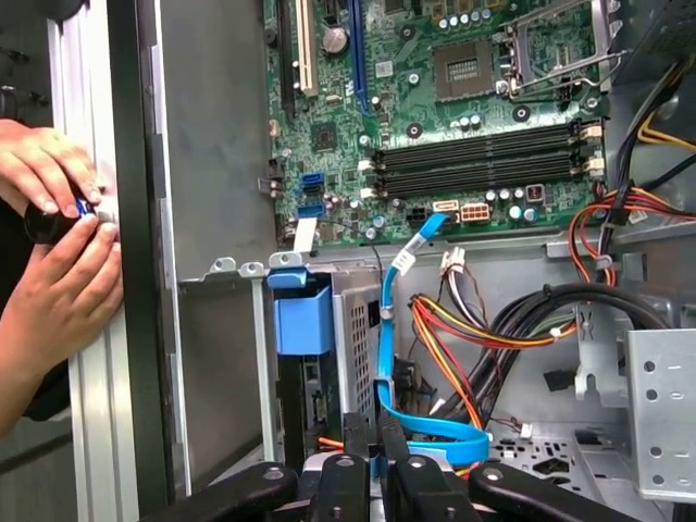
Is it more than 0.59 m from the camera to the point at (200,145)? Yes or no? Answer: No
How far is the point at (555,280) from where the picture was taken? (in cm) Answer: The point at (555,280) sits about 30 cm away.
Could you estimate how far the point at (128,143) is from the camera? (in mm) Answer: Somewhere near 208 mm.
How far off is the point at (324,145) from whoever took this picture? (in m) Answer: The point at (324,145) sits about 0.34 m away.
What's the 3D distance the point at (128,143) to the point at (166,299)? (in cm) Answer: approx 8 cm
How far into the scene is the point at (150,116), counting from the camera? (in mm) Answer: Depth: 209 mm.
